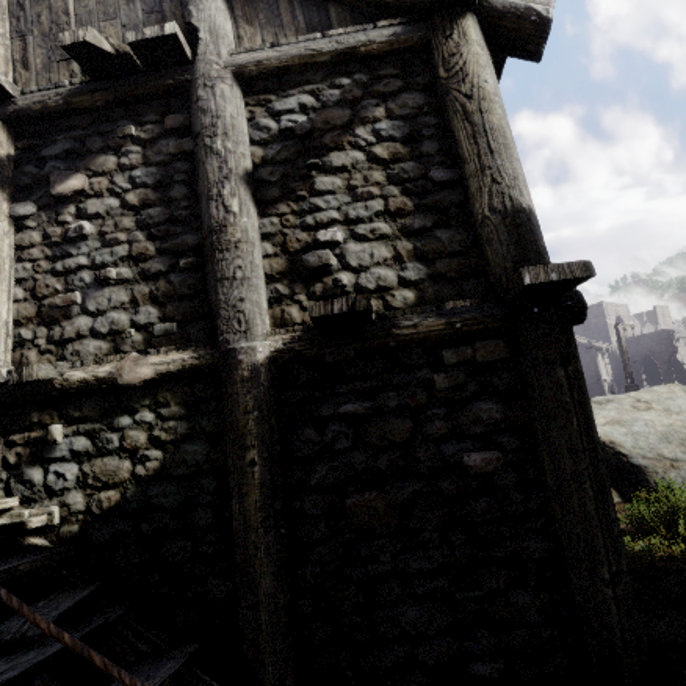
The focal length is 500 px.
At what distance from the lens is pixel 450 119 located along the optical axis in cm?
453

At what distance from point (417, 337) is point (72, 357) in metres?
3.08

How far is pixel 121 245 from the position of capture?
15.6ft

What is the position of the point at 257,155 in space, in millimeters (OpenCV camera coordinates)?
(-813, -1785, 4756)

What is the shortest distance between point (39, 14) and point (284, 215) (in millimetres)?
3684

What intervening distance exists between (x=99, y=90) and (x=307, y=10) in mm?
2234

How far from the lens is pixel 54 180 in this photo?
16.2ft

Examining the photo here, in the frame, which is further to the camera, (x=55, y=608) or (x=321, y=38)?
(x=321, y=38)

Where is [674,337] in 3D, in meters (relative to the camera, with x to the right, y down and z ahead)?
(34.41, -0.65, 51.57)

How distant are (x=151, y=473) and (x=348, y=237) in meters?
2.64

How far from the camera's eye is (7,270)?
4780 millimetres

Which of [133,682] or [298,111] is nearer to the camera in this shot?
[133,682]

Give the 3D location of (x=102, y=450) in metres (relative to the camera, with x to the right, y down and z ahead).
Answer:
(-2.07, 0.91, 4.35)

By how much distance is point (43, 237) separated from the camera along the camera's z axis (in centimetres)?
487

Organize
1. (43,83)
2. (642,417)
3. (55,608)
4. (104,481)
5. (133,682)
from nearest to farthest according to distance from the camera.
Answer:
1. (133,682)
2. (55,608)
3. (104,481)
4. (43,83)
5. (642,417)

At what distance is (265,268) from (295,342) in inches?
30.0

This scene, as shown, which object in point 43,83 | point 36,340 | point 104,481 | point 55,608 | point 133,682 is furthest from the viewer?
point 43,83

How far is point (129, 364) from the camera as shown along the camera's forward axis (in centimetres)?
437

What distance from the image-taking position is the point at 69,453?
4371mm

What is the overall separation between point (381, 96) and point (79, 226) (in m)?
3.12

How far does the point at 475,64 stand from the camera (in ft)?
14.7

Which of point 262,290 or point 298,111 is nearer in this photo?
point 262,290

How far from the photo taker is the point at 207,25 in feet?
16.3
